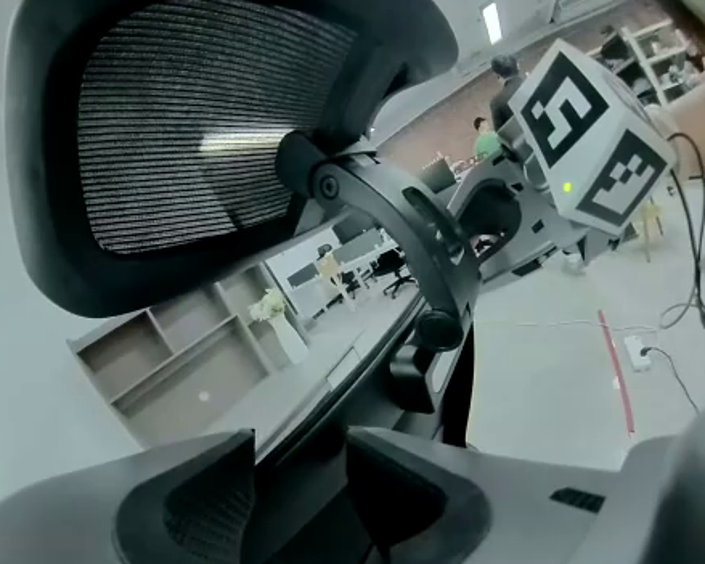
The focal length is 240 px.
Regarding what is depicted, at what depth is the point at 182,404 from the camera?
0.756 meters

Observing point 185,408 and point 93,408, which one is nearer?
point 93,408

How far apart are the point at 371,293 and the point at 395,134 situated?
141.69 inches

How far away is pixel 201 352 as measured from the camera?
86.8cm

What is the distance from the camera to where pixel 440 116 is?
4563 millimetres

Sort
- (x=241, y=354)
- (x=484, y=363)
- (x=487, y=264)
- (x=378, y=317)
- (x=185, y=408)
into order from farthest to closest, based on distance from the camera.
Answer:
(x=378, y=317), (x=484, y=363), (x=241, y=354), (x=185, y=408), (x=487, y=264)

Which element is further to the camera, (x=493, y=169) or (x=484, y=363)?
(x=484, y=363)

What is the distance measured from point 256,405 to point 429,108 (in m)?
5.880

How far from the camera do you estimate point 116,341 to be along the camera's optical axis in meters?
0.621

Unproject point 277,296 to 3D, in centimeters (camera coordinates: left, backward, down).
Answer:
(32.0, -99.3, 5.8)

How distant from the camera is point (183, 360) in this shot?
801 millimetres

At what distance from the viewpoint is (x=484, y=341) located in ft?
5.488

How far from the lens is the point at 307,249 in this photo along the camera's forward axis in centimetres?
503.4

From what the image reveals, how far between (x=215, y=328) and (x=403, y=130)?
5.664 meters

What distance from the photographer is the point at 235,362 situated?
37.95 inches

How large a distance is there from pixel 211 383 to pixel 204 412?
13.3 centimetres

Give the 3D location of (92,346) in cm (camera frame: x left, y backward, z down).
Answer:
(92.8, -54.5, 20.6)

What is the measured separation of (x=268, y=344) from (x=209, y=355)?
276 mm

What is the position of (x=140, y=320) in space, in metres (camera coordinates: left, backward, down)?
(0.810, -0.704, 0.129)

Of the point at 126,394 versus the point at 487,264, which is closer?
the point at 487,264

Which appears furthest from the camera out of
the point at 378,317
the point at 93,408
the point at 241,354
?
the point at 378,317

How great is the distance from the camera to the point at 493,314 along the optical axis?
1928mm

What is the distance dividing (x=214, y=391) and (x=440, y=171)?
8.904 feet
